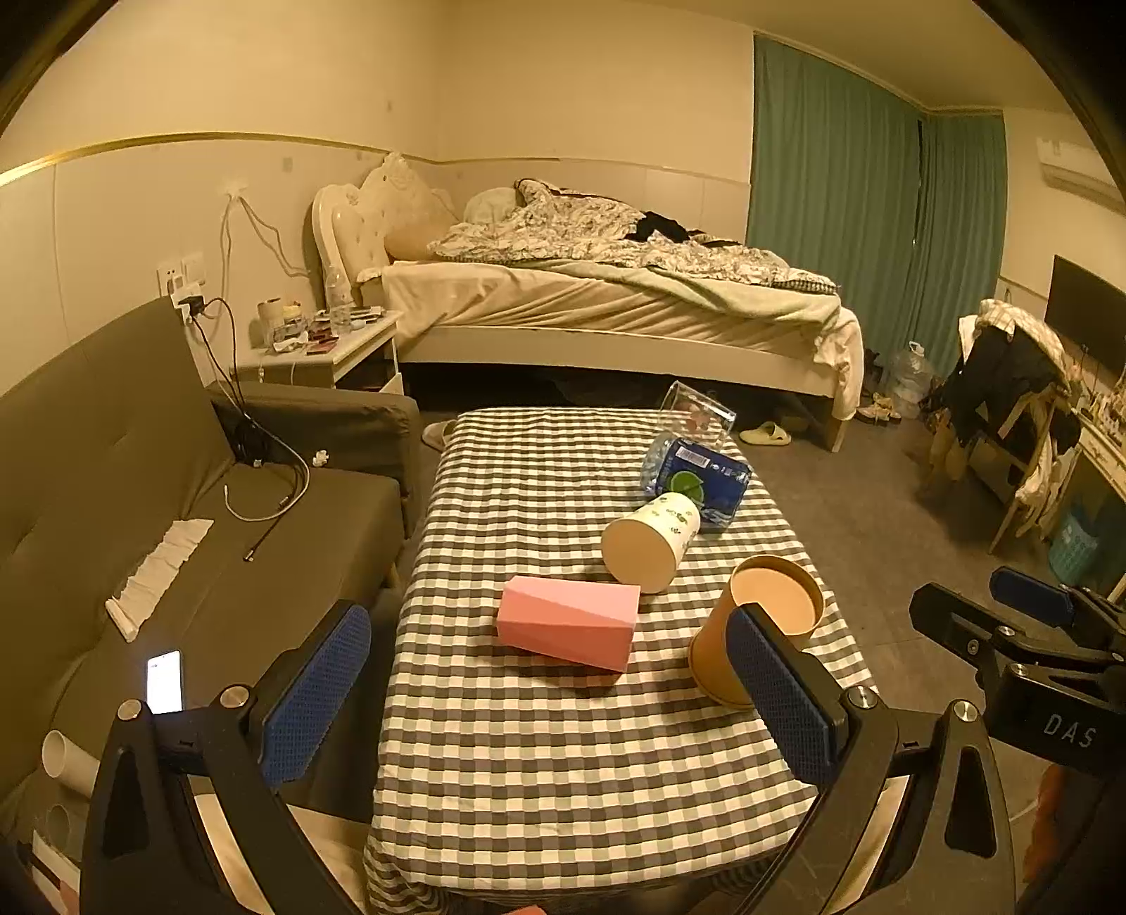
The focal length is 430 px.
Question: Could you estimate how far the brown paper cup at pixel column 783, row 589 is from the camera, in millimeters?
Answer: 267mm.

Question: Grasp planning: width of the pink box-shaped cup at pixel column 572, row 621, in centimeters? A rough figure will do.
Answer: 6cm.

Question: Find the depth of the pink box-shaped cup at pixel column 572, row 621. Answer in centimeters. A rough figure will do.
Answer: 28cm.

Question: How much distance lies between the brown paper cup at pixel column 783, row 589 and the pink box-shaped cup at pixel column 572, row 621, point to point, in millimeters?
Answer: 151mm.

